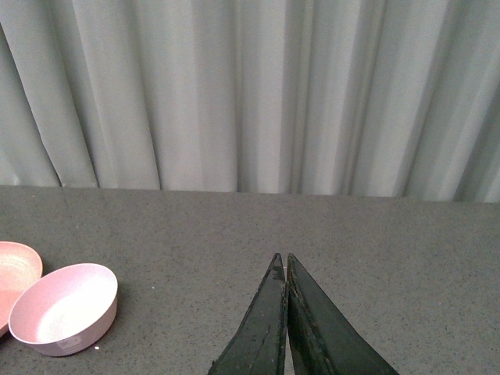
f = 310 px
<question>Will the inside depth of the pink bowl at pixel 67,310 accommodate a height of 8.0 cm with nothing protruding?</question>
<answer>nope</answer>
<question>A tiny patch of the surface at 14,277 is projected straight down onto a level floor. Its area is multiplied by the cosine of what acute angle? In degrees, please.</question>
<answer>9 degrees</answer>
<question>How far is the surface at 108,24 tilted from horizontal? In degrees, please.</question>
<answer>84 degrees</answer>
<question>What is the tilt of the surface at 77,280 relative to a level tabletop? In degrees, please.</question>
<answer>60 degrees</answer>
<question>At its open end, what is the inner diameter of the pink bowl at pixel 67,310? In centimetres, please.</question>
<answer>11.7 cm</answer>
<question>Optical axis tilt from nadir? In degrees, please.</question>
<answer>60 degrees</answer>
